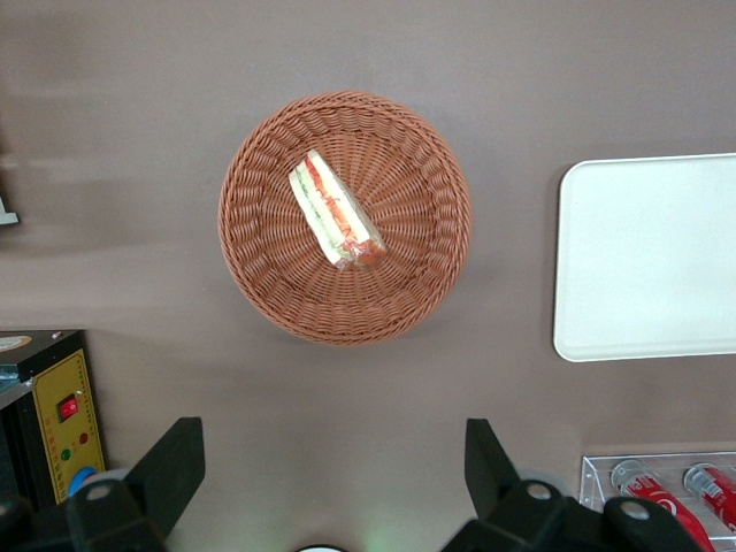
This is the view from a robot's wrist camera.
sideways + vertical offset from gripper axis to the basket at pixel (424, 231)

8.2 cm right, then 4.8 cm up

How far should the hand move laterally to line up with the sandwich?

2.6 cm left

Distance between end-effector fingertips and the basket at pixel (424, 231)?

42.4 cm

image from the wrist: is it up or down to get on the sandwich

Up

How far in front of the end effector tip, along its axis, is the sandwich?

32.3 cm

